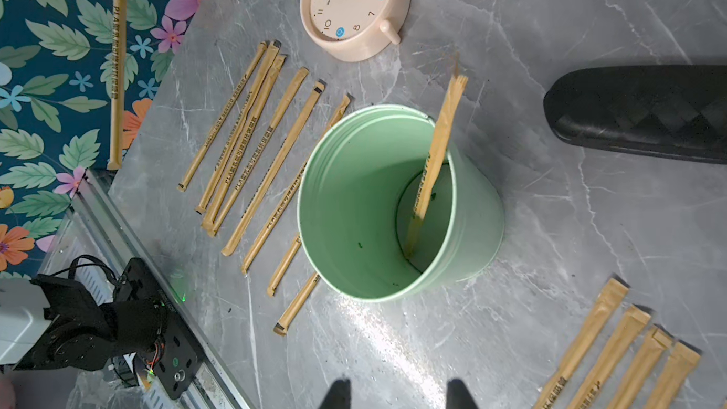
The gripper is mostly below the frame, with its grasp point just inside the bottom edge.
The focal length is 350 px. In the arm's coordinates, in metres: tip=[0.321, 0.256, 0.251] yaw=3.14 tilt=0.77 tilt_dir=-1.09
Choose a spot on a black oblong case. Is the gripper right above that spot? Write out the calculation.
Black oblong case: pixel (711, 113)
Spot straight below the gripper: (501, 315)
Error right in the image: about 0.147 m
Error up in the image: about 0.130 m
Image right, in the arm's axes = (cos(yaw), sin(yaw)) = (cos(3.14), sin(3.14)) = (-1.000, 0.002)
Image up, in the arm's axes = (-sin(yaw), cos(yaw)) = (-0.002, -1.000)
Move = error right * image right + error up * image up = 0.147 * (-1.000, 0.002) + 0.130 * (-0.002, -1.000) = (-0.147, -0.130) m
Target = tip + move = (0.321, 0.256) + (-0.147, -0.130) = (0.174, 0.126) m
Distance to move = sqrt((-0.147)^2 + (-0.130)^2) = 0.196 m
Lined up (within 0.02 m)? 0.196 >= 0.02, so no
